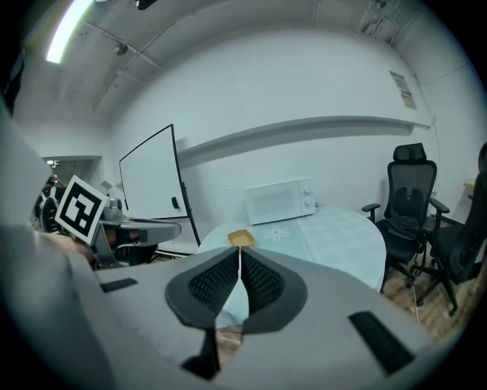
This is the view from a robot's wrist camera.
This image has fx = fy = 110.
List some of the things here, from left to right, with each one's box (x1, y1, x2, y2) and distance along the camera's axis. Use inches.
- whiteboard: [119, 125, 188, 219]; 40.6 in
- yellow bowl: [228, 229, 255, 248]; 24.7 in
- white microwave: [244, 178, 315, 225]; 28.2 in

